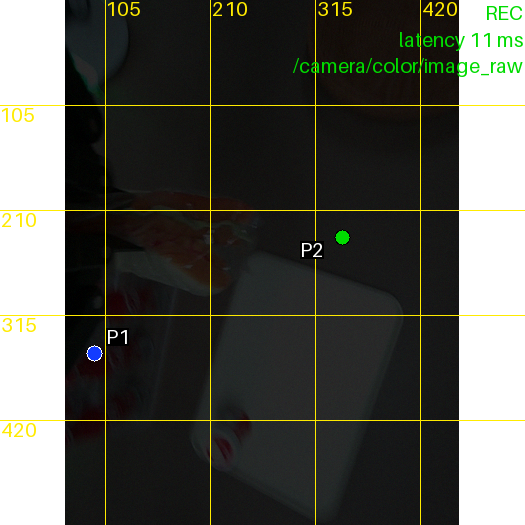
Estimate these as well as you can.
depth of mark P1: 50 centimeters
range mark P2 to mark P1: 43 centimeters
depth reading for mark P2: 51 centimeters
